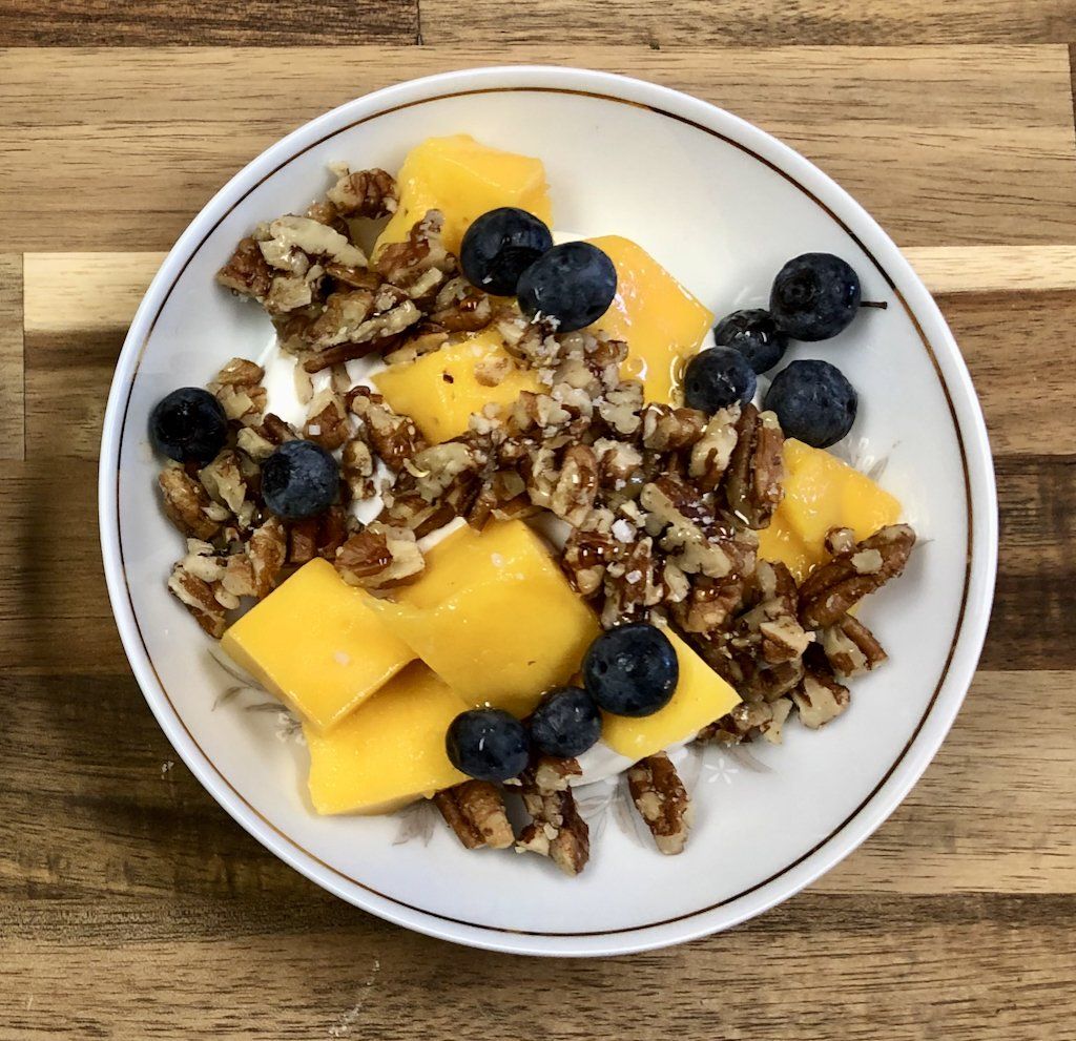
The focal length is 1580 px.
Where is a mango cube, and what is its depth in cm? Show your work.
Pixel: (495, 618)
Endpoints: (419, 579), (581, 661)
Apparent span = sqrt((581 - 419)^2 + (661 - 579)^2) = 182 px
Real span ≈ 3.0 cm
Depth = focal length * real span / apparent span = 1580 * 3.0 / 182 = 26.0 cm
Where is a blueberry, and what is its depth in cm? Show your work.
Pixel: (568, 285)
Endpoints: (520, 300), (616, 271)
Apparent span = sqrt((616 - 520)^2 + (300 - 271)^2) = 100 px
Real span ≈ 1.7 cm
Depth = focal length * real span / apparent span = 1580 * 1.7 / 100 = 26.9 cm
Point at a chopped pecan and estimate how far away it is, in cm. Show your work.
Pixel: (756, 467)
Endpoints: (751, 527), (758, 410)
Apparent span = sqrt((758 - 751)^2 + (527 - 410)^2) = 117 px
Real span ≈ 2.0 cm
Depth = focal length * real span / apparent span = 1580 * 2.0 / 117 = 27.0 cm
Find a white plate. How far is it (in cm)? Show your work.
Pixel: (726, 262)
Endpoints: (513, 68), (656, 945)
Apparent span = sqrt((656 - 513)^2 + (945 - 68)^2) = 889 px
Real span ≈ 15.7 cm
Depth = focal length * real span / apparent span = 1580 * 15.7 / 889 = 27.9 cm
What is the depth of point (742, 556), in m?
0.27
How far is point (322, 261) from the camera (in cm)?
28.2
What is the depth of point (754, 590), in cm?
27.7
